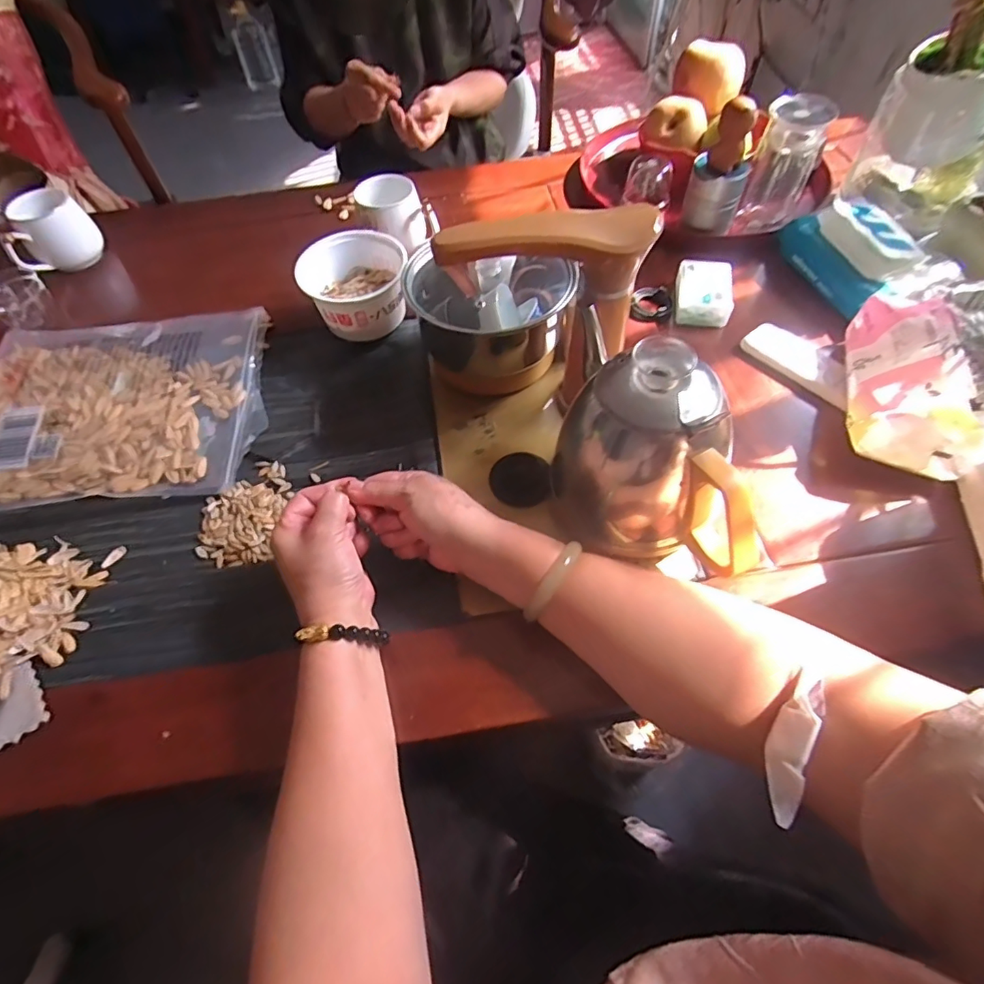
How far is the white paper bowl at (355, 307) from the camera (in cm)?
58.5
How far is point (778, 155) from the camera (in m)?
0.601
